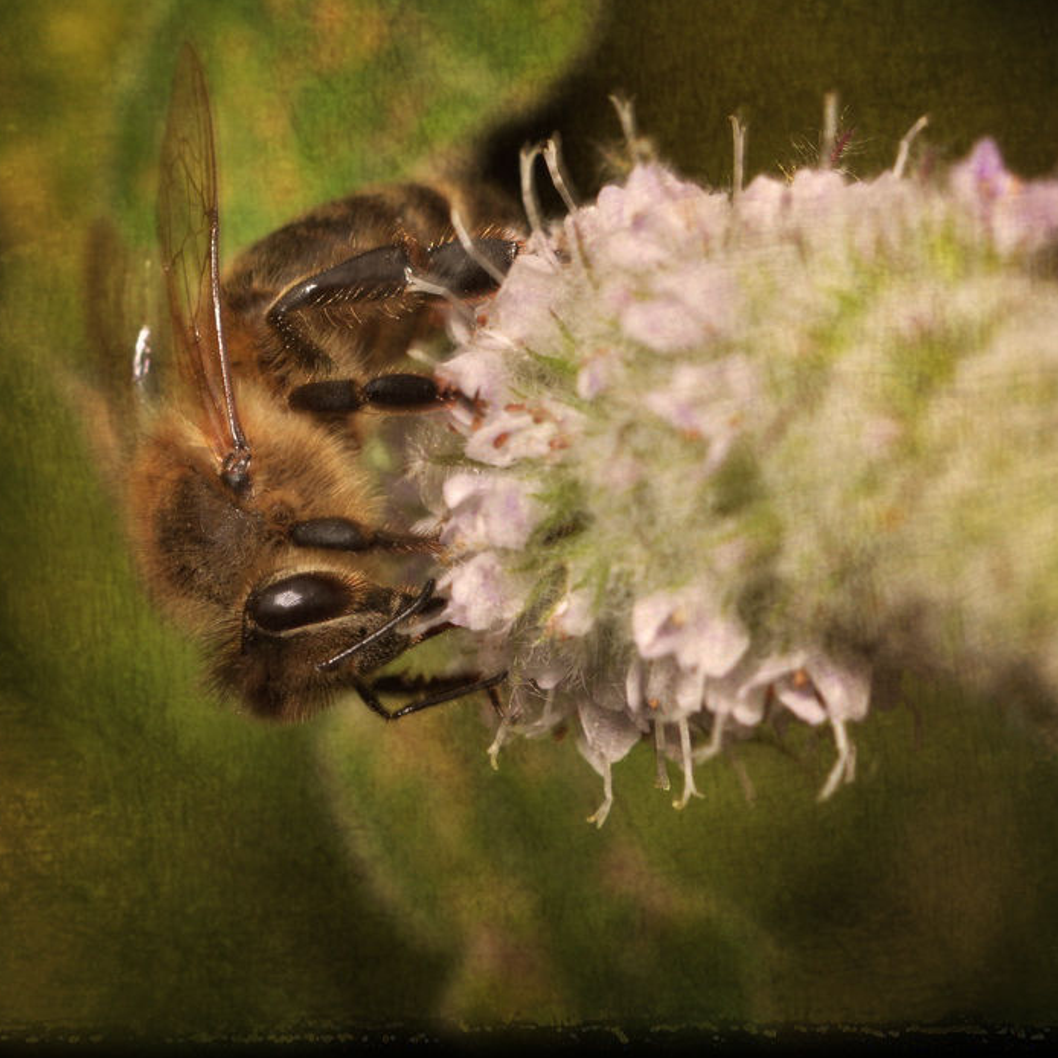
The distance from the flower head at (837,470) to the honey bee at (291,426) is 1.3 cm.
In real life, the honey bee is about 1.3 cm long.
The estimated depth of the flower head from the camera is 3.5 cm.
